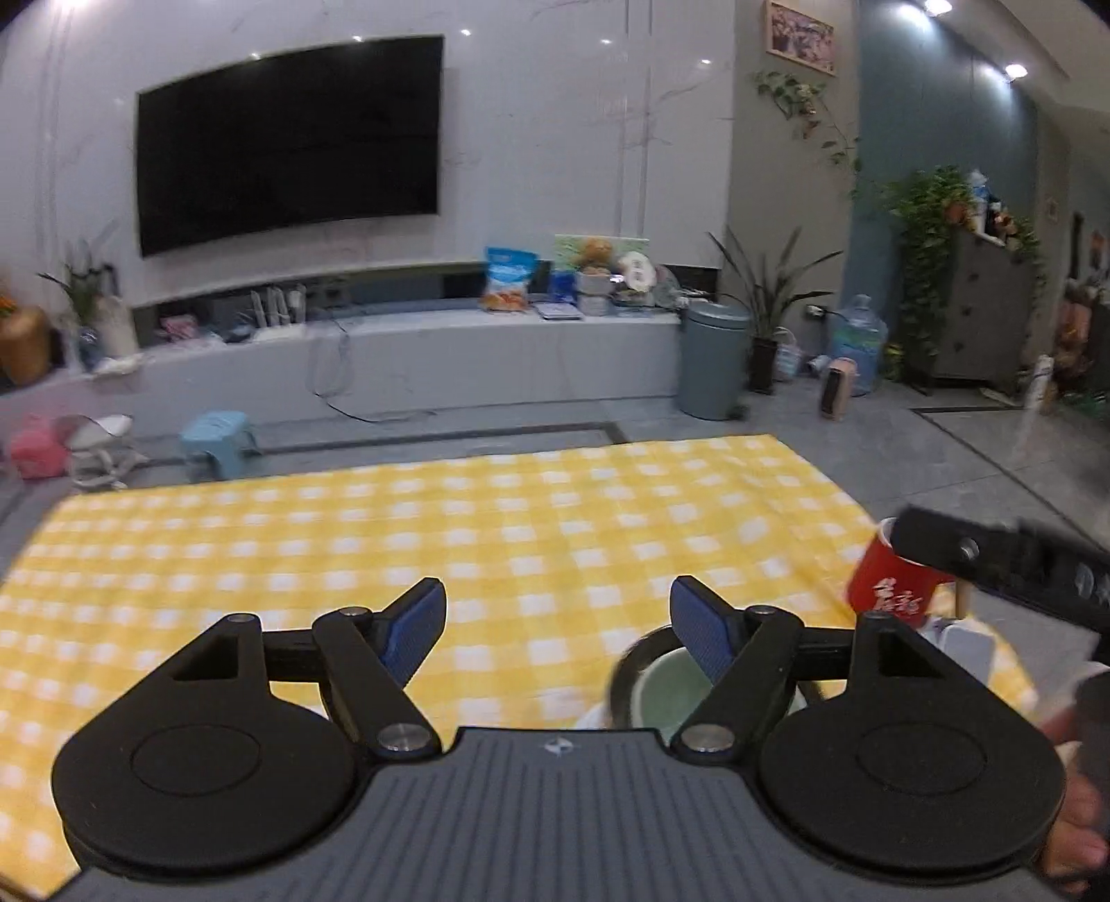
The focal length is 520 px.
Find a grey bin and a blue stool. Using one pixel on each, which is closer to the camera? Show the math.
Grey bin: at (711, 361), depth ≈ 180.2 cm
Blue stool: at (215, 443), depth ≈ 132.1 cm
Depths: 132.1 < 180.2
Closer to the camera: blue stool
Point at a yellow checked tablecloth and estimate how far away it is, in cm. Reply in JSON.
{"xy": [485, 540], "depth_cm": 55.3}
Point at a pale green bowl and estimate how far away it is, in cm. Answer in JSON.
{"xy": [669, 689], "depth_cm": 26.2}
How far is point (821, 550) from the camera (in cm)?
54.2
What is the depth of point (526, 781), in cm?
5.2
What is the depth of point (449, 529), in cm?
56.5
